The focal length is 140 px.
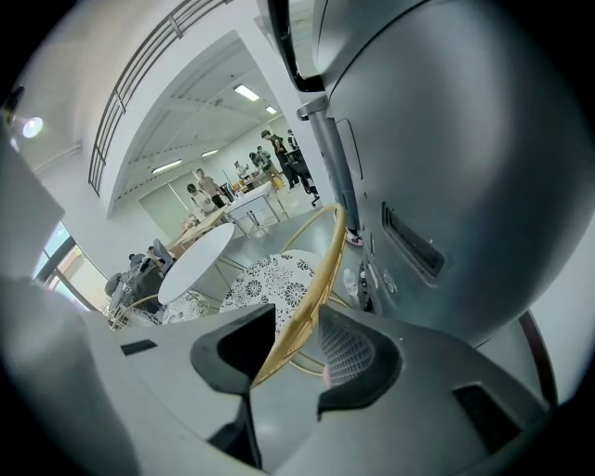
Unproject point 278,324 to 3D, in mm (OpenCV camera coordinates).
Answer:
(-53, 261, 373)

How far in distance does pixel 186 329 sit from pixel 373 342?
8.6 cm

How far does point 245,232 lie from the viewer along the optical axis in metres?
2.203

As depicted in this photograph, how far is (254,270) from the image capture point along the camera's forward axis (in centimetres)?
59.5

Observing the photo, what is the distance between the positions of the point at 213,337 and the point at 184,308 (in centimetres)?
98.0

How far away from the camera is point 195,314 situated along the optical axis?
1.979ft

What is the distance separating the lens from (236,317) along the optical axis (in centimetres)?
6.9

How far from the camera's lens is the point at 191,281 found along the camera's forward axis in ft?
1.373

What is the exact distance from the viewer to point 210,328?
0.180 ft

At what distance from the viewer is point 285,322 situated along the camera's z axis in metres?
0.370

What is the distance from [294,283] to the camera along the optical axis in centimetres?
45.0

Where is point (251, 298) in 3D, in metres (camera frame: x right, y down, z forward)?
(-0.177, 0.246, 0.514)

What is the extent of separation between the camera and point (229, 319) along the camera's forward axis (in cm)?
6.5

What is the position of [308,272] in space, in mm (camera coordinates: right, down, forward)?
(38, 118, 445)
